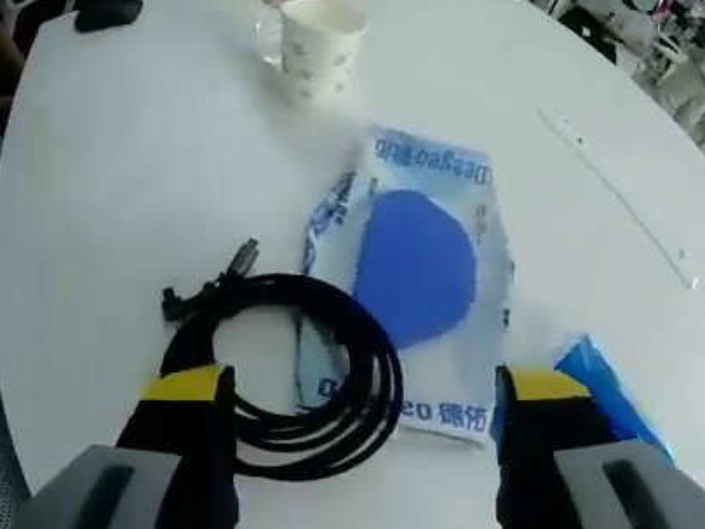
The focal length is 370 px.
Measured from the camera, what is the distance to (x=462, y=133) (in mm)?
323

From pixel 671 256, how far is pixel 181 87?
54.8 centimetres

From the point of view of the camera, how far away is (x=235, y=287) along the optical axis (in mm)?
184

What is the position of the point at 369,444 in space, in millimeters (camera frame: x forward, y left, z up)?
(153, -7, -82)

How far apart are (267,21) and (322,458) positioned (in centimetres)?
35.1

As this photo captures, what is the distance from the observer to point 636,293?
0.871 feet

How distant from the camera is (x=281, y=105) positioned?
291 mm

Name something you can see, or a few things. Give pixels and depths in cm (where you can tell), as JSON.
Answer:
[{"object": "cable", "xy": [307, 376]}, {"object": "tissue pack", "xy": [603, 385], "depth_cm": 16.6}, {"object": "table", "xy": [115, 202], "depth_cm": 20.9}, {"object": "wipes pack", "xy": [411, 272], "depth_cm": 21.8}, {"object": "thin slot strip", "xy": [620, 194], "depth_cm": 34.0}]

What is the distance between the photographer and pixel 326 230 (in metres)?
0.229

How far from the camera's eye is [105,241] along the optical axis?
19.5 centimetres

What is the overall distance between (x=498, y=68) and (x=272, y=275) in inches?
17.41

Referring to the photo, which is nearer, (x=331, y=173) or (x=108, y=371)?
(x=108, y=371)

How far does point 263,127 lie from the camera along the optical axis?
0.895ft

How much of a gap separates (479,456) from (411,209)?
16.2cm

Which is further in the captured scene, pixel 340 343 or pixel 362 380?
pixel 340 343

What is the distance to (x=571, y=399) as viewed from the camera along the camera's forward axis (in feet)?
0.264

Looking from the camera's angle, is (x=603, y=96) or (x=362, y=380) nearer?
(x=362, y=380)

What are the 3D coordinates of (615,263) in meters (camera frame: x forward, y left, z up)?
(0.278, -0.242, -0.008)
